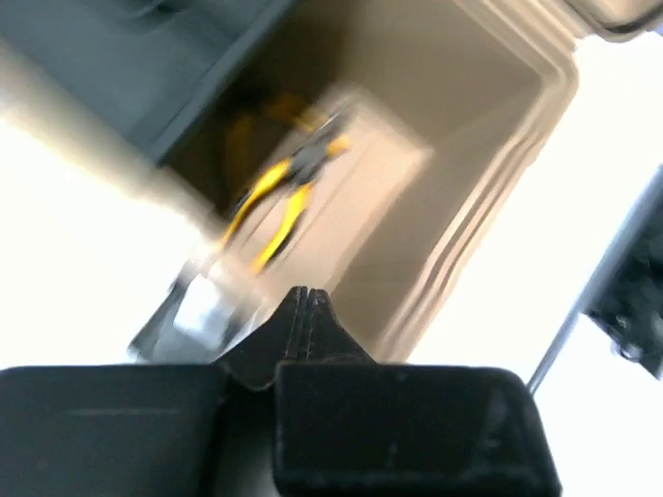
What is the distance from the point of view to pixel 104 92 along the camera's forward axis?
193 millimetres

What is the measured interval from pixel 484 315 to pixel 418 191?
0.494ft

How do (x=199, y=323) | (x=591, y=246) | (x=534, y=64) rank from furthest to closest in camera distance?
(x=591, y=246) → (x=534, y=64) → (x=199, y=323)

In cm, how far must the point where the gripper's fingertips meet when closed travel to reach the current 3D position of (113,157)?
11.7

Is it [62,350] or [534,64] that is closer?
[534,64]

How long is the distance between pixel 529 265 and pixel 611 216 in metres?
0.119

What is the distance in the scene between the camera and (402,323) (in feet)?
0.687

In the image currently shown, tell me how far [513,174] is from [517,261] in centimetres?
21.8

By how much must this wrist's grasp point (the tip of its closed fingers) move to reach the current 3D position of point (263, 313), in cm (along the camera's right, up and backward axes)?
(-2.5, -1.4, -5.5)

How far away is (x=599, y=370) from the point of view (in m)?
0.425

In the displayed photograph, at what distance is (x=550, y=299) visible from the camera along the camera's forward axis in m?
0.421

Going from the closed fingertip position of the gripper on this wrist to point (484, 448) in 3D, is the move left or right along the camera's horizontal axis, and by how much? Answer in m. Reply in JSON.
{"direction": "right", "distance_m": 0.017}

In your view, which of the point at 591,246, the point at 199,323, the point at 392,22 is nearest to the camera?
the point at 199,323

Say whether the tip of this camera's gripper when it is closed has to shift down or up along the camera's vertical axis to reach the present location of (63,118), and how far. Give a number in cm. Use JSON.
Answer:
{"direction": "up", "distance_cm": 7.9}

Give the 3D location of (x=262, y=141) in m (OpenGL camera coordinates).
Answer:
(-0.055, 0.101, -0.369)

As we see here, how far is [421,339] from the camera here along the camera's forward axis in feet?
0.679

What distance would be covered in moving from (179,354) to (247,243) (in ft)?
0.512

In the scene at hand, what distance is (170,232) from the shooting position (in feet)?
0.624

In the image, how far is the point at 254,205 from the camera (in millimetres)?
364

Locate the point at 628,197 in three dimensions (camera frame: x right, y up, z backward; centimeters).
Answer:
(34.1, 6.2, -45.0)

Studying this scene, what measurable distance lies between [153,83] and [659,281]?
1.658 ft

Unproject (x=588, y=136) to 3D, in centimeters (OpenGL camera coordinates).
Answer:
(29.5, 12.9, -44.7)

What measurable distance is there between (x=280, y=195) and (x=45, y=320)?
0.220 meters

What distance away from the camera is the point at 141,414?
0.105 feet

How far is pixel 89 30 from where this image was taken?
0.761 ft

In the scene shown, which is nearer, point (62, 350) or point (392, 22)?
point (392, 22)

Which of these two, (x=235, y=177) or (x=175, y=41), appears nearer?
(x=175, y=41)
